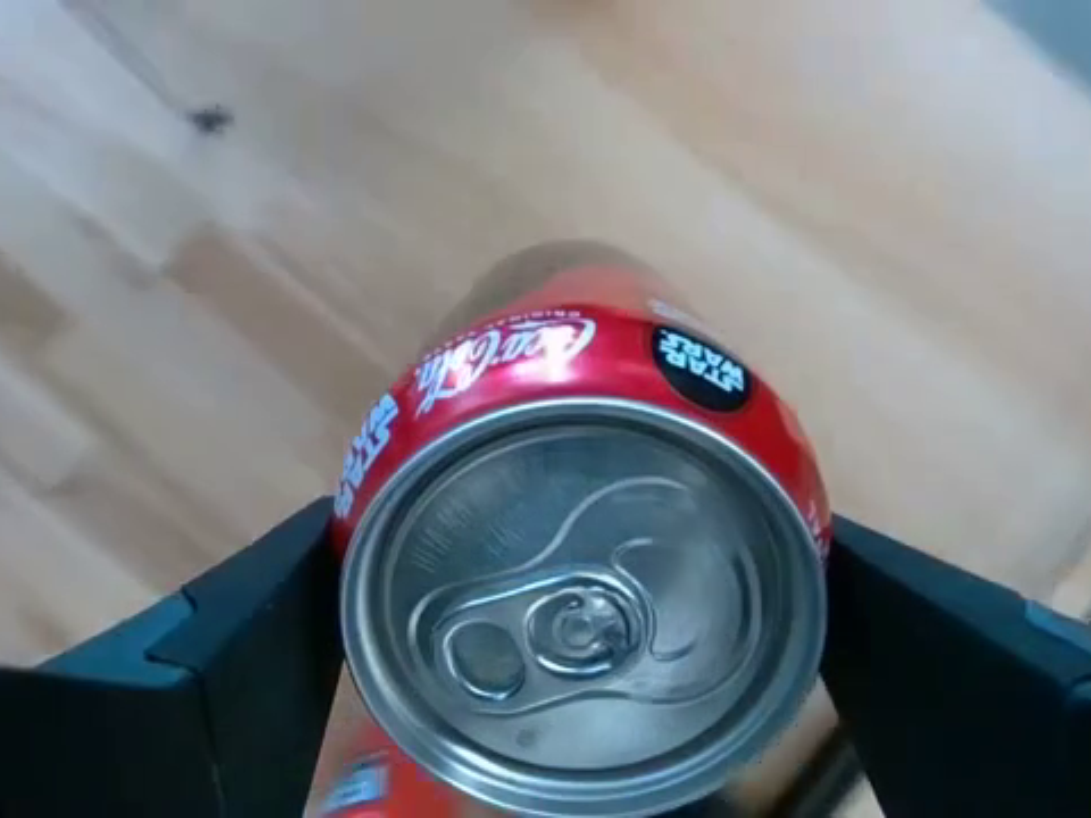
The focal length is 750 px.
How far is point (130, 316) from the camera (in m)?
0.387
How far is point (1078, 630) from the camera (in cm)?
7.1
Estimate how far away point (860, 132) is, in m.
0.250
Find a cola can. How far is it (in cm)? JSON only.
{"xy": [580, 530], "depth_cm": 8.1}
